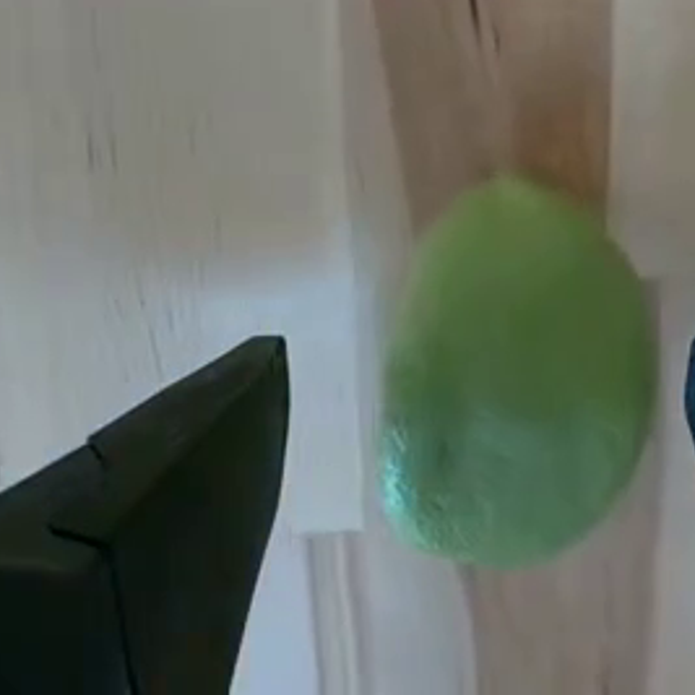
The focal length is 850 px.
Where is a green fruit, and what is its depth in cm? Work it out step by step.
Position in the image: (516, 407)
Edge pixels: (476, 564), (567, 200)
Apparent size = √((567 - 476)² + (564 - 200)²) = 375 px
True size ≈ 5.5 cm
Depth = focal length × true size / apparent size = 850 × 5.5 / 375 = 12.5 cm
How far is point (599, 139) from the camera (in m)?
0.142
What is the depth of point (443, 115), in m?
0.139
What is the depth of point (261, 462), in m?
0.091
